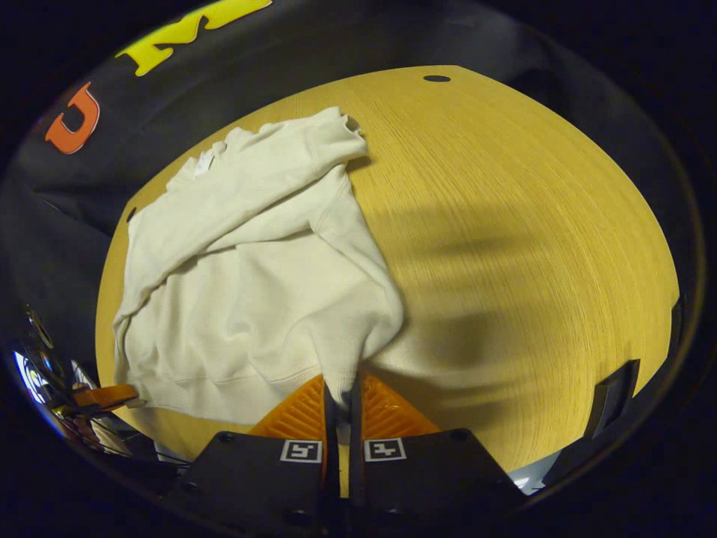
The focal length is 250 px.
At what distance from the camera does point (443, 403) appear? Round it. 13cm.
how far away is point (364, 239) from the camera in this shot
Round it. 19cm.
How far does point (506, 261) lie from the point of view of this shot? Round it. 16cm.
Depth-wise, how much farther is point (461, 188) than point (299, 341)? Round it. 4cm.
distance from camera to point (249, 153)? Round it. 31cm.
